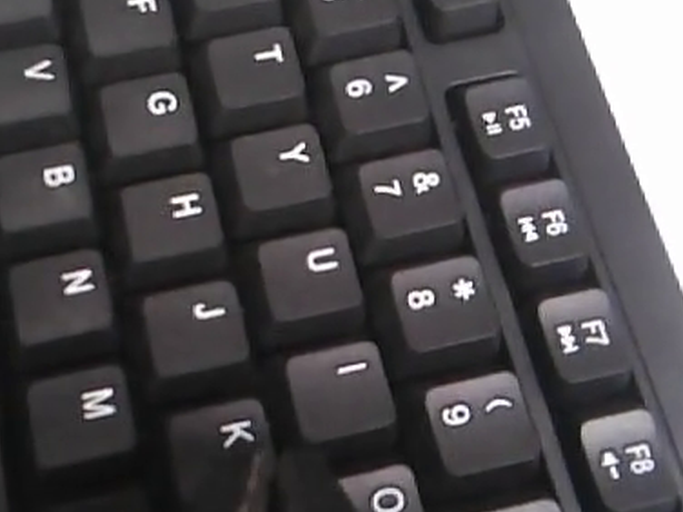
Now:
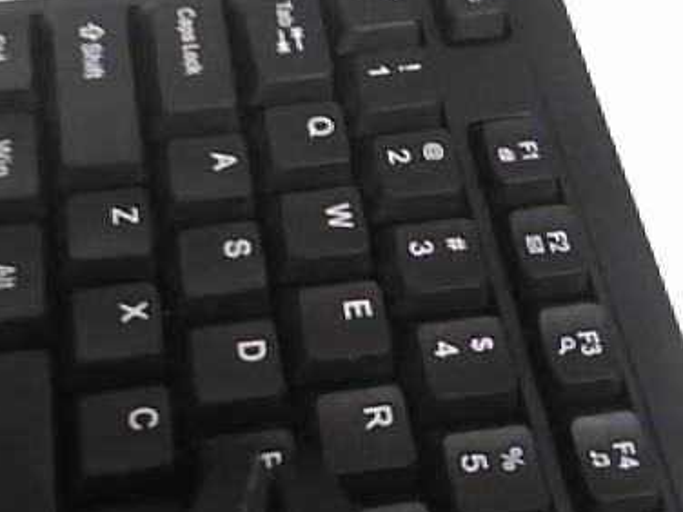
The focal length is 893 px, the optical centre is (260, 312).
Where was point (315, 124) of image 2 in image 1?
out of view
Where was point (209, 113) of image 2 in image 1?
out of view
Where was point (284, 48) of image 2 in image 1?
out of view
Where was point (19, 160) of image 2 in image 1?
out of view
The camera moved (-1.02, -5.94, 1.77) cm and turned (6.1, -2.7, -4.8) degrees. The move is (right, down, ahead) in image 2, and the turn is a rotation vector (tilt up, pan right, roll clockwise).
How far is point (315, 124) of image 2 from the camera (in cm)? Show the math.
Match in image 1: out of view, so can't triangulate
Estimated depth ≈ 16.5 cm
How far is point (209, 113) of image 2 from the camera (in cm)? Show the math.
Match in image 1: out of view, so can't triangulate
Estimated depth ≈ 16.6 cm
